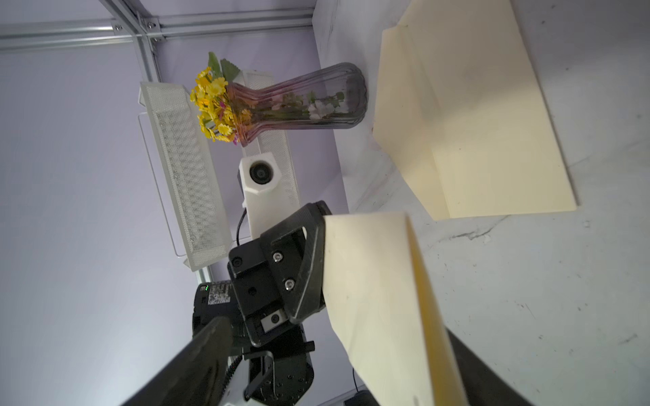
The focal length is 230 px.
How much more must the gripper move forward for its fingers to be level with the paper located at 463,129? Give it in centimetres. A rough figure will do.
16
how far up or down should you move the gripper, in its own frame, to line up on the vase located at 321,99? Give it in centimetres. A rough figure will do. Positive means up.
6
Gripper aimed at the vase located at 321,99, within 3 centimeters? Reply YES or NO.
NO
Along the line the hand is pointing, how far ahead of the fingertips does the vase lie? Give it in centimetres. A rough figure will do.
34
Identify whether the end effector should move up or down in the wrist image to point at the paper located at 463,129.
up
